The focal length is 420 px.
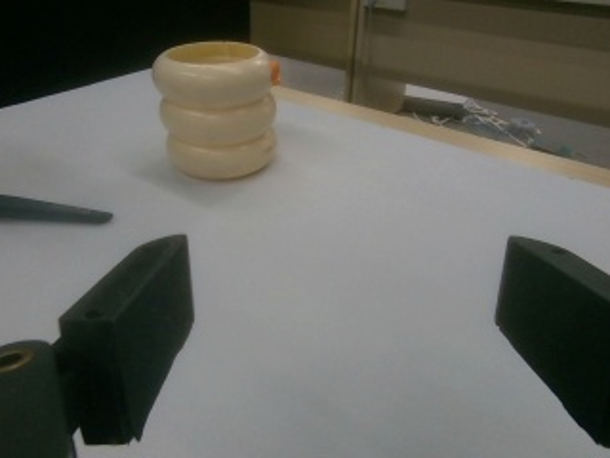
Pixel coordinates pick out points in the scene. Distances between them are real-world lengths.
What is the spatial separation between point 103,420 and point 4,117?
0.54 metres

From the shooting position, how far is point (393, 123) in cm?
55.2

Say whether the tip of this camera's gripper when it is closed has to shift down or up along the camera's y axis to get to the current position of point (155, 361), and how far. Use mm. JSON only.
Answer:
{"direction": "down", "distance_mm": 19}

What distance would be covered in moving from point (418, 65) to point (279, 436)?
5.578ft

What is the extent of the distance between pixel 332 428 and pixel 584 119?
174.0 cm

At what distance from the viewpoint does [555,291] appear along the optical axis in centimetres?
8.1

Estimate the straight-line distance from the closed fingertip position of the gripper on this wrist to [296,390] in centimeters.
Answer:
12.2

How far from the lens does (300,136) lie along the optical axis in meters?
0.45

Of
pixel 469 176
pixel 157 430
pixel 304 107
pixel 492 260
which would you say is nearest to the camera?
pixel 157 430

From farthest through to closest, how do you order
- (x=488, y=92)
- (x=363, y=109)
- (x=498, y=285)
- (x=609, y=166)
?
1. (x=609, y=166)
2. (x=488, y=92)
3. (x=363, y=109)
4. (x=498, y=285)

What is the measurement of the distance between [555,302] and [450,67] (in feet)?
5.67

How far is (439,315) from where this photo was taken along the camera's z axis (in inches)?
9.82

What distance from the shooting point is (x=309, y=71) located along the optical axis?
1.88 m

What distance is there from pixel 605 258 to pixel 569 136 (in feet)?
7.42

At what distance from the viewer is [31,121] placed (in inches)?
18.34

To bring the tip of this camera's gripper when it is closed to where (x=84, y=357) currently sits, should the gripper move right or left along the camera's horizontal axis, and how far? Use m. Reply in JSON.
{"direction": "left", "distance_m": 0.044}

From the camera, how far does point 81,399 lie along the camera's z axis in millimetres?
67

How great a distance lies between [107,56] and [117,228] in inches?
33.38

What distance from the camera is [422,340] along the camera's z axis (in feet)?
0.77

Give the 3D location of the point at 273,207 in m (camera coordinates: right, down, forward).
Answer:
(-0.026, -0.018, 0.340)

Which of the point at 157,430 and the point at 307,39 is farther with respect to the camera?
the point at 307,39

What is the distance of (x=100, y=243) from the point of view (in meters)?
0.30

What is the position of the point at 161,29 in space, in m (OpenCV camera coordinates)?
(-0.378, -0.524, 1.085)

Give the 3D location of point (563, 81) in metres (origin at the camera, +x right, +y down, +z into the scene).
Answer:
(0.931, -0.533, 1.479)

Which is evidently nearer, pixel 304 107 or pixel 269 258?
pixel 269 258

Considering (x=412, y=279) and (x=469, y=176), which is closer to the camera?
(x=412, y=279)

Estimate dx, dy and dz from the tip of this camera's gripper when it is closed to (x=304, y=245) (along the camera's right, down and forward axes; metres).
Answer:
(-0.010, 0.005, 0.189)
